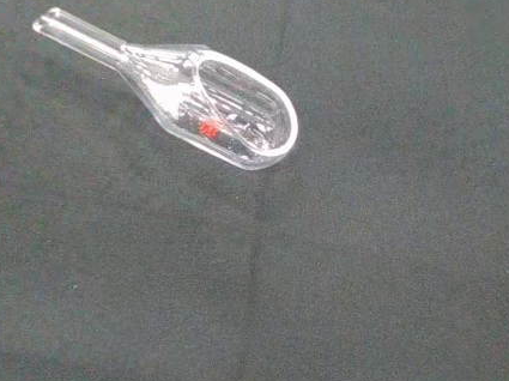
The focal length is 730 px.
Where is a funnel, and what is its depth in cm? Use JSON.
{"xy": [210, 100], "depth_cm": 29.7}
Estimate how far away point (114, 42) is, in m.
0.30
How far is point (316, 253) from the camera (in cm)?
28.9
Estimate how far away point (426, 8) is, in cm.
37.0
